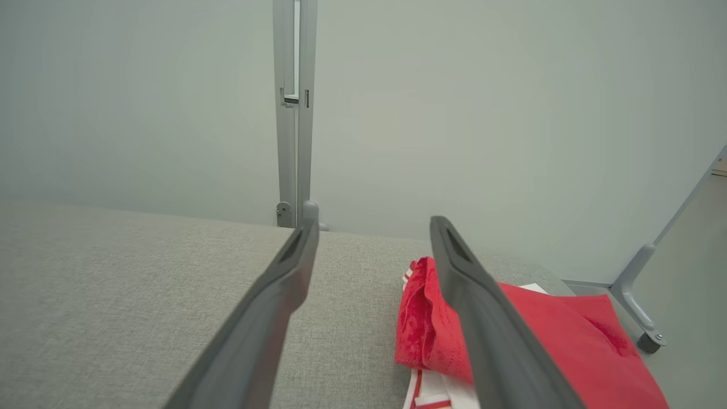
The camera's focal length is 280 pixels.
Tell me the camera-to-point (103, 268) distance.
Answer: 11.1 inches
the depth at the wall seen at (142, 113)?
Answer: 23.0 inches
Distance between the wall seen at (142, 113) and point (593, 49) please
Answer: 36.7 inches
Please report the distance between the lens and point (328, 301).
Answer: 11.3 inches
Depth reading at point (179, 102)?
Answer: 22.7 inches
